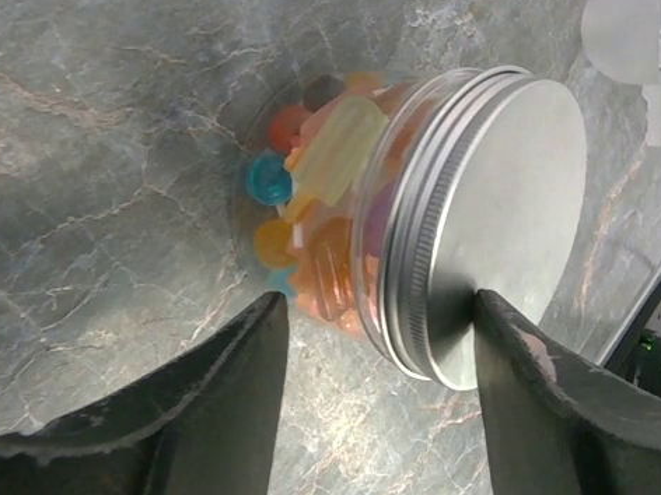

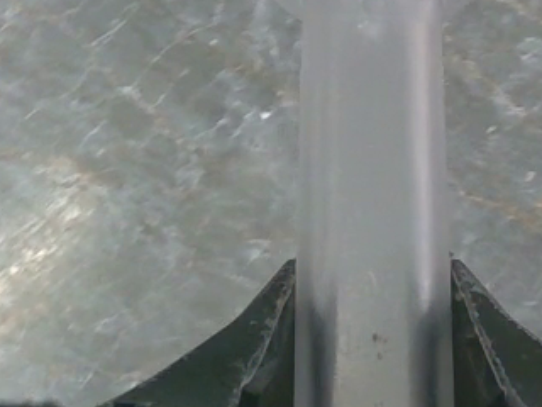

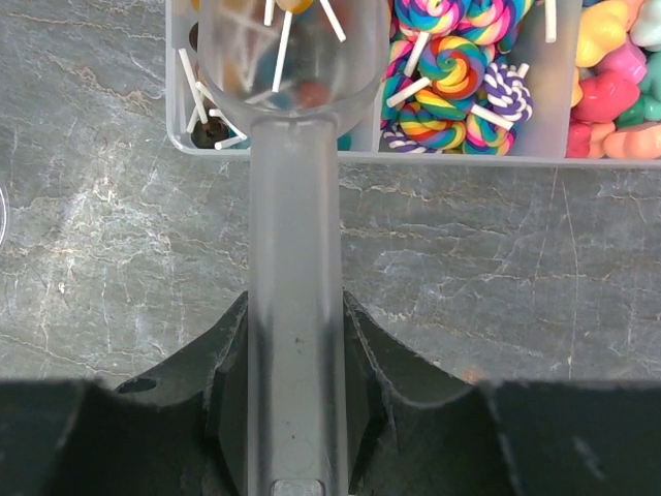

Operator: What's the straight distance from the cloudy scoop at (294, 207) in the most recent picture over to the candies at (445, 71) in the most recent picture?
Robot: roughly 4 inches
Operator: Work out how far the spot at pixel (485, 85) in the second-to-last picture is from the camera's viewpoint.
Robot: roughly 13 inches
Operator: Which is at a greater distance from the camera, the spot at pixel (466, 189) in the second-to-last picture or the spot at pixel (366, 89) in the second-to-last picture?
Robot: the spot at pixel (466, 189) in the second-to-last picture
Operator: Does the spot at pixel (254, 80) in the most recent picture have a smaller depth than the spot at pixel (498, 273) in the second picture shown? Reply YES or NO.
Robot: YES
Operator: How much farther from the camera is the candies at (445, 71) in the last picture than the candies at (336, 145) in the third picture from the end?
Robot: 1 inch
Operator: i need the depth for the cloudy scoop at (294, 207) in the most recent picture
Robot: roughly 5 inches
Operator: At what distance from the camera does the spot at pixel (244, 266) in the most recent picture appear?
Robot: roughly 8 inches
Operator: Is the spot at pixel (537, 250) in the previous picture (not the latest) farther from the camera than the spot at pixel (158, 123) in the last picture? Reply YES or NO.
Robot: YES
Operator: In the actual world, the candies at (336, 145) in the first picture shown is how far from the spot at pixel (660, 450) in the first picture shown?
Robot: roughly 4 inches
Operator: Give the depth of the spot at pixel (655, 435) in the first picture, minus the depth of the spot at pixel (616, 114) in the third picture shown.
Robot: -5 inches
